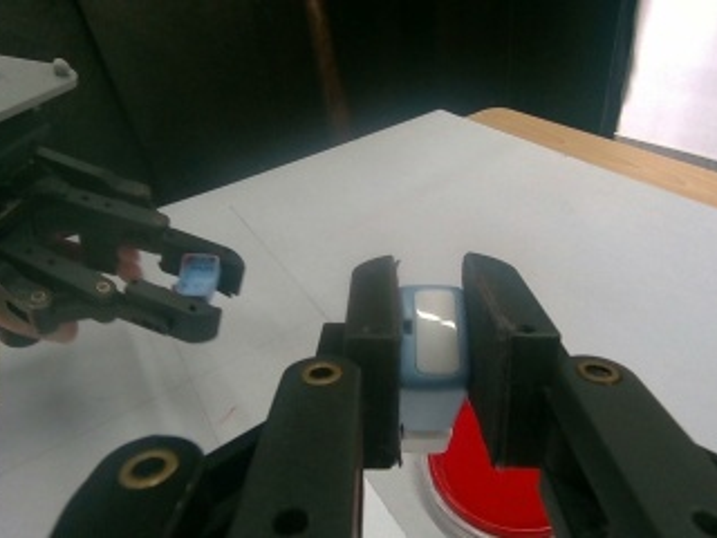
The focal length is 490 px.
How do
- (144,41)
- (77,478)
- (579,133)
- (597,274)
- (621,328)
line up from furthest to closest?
(144,41) → (579,133) → (597,274) → (621,328) → (77,478)

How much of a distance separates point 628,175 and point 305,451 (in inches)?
19.27

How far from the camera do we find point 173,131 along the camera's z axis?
1111 millimetres

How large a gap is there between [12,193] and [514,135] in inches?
17.76

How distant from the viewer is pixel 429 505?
0.217m

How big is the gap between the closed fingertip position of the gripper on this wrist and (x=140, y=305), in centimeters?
14.1

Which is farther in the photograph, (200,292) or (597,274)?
(597,274)

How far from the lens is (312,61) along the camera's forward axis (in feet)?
3.699

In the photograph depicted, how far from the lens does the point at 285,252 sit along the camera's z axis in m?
0.399

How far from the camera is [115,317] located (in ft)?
0.685

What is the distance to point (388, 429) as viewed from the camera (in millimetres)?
78

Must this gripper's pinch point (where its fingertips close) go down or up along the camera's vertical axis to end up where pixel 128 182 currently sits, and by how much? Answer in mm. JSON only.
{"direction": "up", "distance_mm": 49}

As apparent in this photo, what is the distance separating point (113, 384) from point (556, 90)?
4.819 feet

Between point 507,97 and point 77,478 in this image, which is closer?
point 77,478

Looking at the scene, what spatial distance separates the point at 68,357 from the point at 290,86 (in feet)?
3.079

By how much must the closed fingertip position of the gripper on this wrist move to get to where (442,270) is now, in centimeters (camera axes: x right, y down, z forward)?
(4.6, -0.6, 23.9)

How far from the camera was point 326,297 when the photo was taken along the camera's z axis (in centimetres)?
34.7

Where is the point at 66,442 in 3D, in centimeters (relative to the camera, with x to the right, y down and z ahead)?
(-16.1, 9.6, 27.8)

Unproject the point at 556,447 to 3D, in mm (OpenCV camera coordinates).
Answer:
(29, 26, 70)

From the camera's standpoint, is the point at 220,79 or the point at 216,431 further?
the point at 220,79

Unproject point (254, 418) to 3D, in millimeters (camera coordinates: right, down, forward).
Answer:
(-57, 82, 271)

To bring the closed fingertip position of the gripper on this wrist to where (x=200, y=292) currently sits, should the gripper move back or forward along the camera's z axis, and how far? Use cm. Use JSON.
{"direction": "forward", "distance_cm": 10.6}

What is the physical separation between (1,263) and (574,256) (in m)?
0.326

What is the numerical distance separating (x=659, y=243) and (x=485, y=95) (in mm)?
1117

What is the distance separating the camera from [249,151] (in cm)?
119.1

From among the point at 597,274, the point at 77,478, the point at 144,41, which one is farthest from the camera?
the point at 144,41

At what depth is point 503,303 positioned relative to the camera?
0.258 ft
